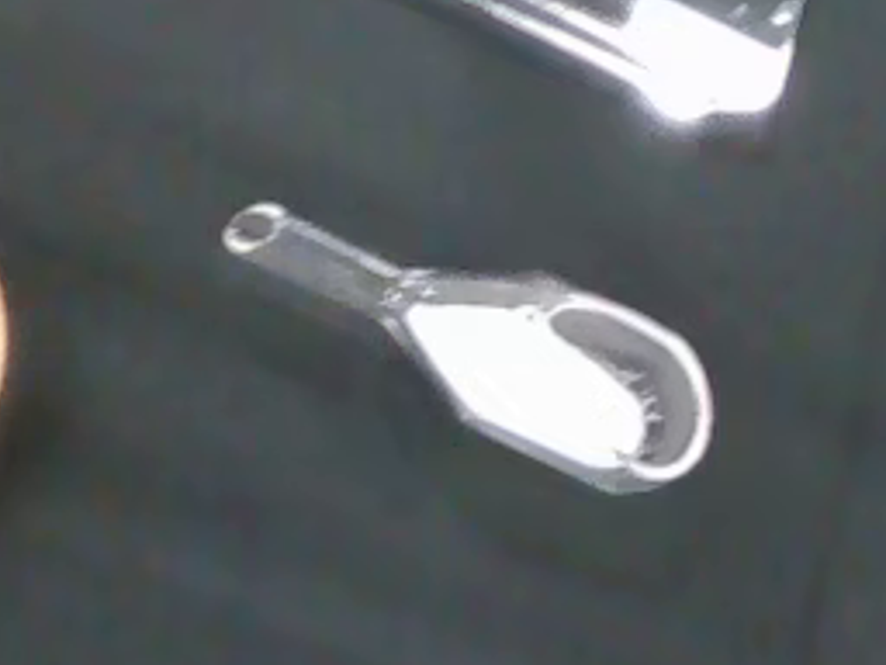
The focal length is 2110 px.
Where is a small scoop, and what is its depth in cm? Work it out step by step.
Pixel: (558, 372)
Endpoints: (240, 214), (705, 446)
Size in the image = sqrt((705 - 240)**2 + (446 - 214)**2) = 520 px
True size ~ 10.8 cm
Distance = focal length * true size / size in the image = 2110 * 10.8 / 520 = 43.8 cm
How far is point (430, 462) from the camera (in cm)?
43.7
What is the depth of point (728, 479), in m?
0.461
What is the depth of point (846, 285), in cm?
48.9
